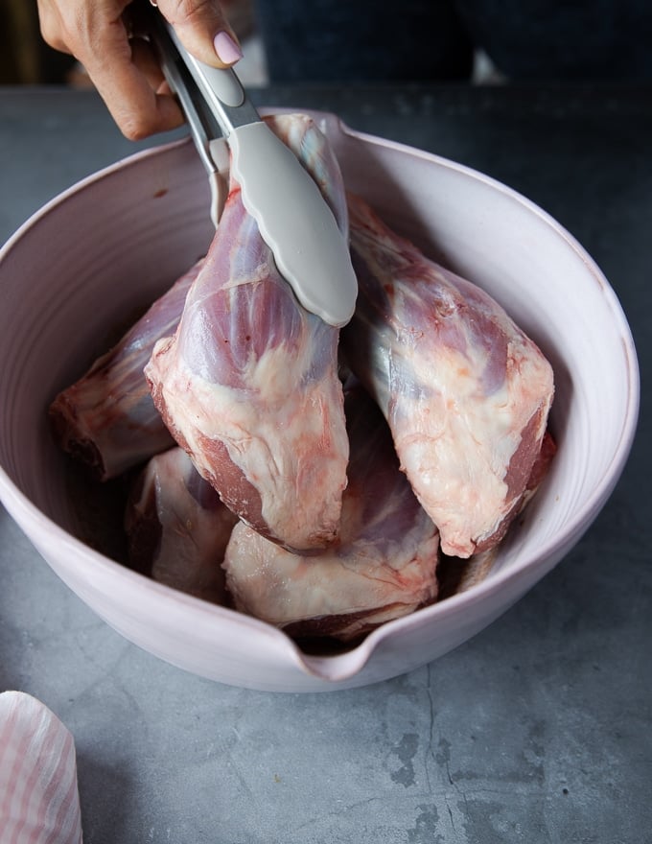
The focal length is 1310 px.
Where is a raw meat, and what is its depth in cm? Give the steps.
Location: (261, 376)
Opposite edges: (268, 537), (272, 123)
Size in pixels = sqrt((272 - 268)^2 + (537 - 123)^2) = 414 px
Physical size: about 17.7 cm
Depth = focal length * physical size / size in pixels = 1310 * 17.7 / 414 = 56.0 cm
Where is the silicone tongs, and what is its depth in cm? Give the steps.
Location: (261, 179)
Opposite edges: (151, 15), (350, 317)
Size in pixels = sqrt((350 - 151)^2 + (317 - 15)^2) = 362 px
Physical size: about 16.2 cm
Depth = focal length * physical size / size in pixels = 1310 * 16.2 / 362 = 58.6 cm
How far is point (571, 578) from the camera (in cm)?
66.6
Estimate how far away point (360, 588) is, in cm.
58.6
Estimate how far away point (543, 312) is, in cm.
63.2
